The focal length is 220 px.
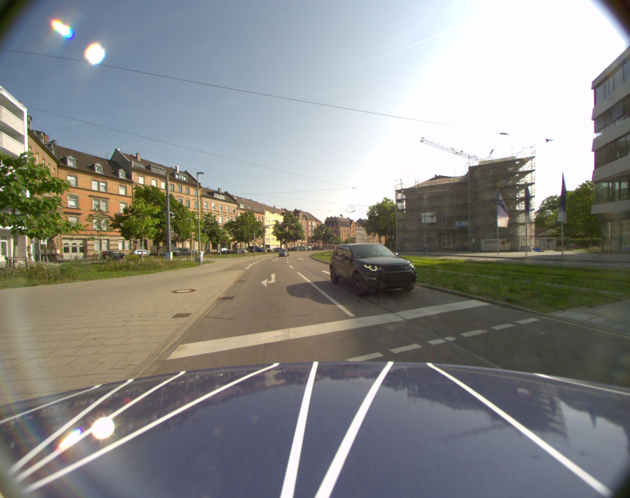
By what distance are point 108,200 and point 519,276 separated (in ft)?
197

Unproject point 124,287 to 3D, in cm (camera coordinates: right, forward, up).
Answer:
(-817, 944, -151)

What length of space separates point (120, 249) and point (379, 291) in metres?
56.1

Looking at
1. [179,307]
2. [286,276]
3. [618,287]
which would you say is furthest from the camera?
[286,276]

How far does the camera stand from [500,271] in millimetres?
11806

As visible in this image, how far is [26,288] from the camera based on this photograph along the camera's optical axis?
8.59 m

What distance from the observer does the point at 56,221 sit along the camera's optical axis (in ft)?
35.2

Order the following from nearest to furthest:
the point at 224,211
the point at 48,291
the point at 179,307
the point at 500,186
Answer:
the point at 179,307, the point at 48,291, the point at 500,186, the point at 224,211

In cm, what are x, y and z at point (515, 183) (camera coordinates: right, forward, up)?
(3249, 3608, 1110)

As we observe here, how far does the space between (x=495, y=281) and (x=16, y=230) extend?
20055 millimetres

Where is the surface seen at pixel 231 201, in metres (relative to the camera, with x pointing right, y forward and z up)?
(-26.69, 69.55, 15.57)

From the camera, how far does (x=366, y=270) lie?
21.3 feet

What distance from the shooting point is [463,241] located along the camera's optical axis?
1448 inches

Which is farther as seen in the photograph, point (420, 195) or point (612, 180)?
point (420, 195)

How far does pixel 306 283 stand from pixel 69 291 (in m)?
9.14

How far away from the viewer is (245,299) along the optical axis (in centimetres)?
762

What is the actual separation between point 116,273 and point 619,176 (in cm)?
4689

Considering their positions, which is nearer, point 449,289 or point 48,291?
point 449,289

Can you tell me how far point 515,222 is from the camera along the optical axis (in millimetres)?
36170

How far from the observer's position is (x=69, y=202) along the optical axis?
1490 inches

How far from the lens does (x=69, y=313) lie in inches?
223

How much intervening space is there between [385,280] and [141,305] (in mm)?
7189

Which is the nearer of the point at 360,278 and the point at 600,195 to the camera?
the point at 360,278
